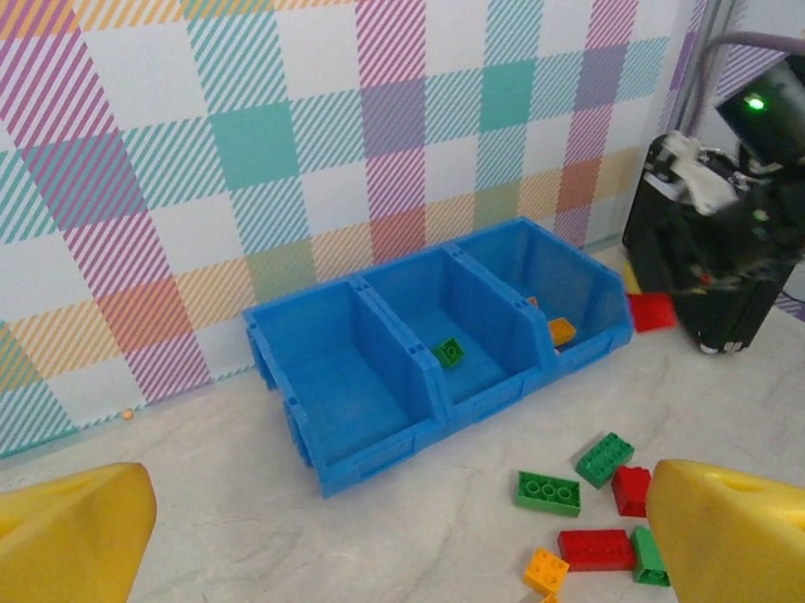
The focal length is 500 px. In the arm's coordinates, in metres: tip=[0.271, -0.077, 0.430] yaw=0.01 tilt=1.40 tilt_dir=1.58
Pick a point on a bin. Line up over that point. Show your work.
Bin: at (379, 452)
Where the gripper would land: below the picture
Offset right in the picture ≈ -0.028 m
Offset up in the picture ≈ 0.271 m
Picture right, in the arm's axes = (cos(yaw), sin(yaw)) = (cos(0.01), sin(0.01)) = (1.000, 0.010)
Picture up, in the arm's axes = (-sin(yaw), cos(yaw)) = (-0.010, 1.000)
Move = offset right × picture right + offset up × picture up = -0.028 × (1.000, 0.010) + 0.271 × (-0.010, 1.000) = (-0.031, 0.271) m
New position = tip + move = (0.271, -0.077) + (-0.031, 0.271) = (0.240, 0.194) m
Length of the move = √((-0.031)² + 0.271²) = 0.273 m
Lined up before moving (within 0.02 m)? 0.273 ≥ 0.02, so no
